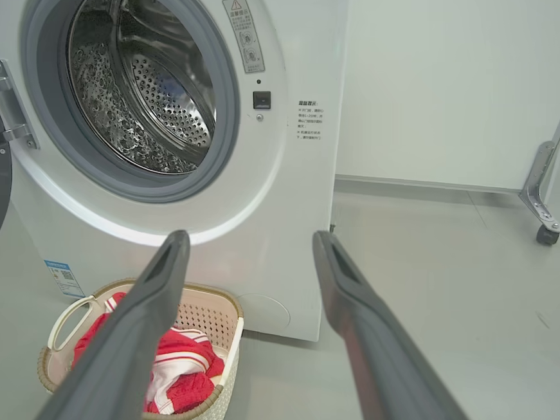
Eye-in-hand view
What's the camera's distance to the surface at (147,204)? The surface at (147,204) sits about 19.7 inches away.
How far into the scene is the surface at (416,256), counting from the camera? That's 33.9 inches.
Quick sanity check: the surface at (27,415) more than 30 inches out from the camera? no
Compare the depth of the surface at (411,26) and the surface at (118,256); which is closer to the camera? the surface at (118,256)
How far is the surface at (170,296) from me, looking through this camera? Around 3.1 inches.
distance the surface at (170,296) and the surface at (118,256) ~21.6 inches
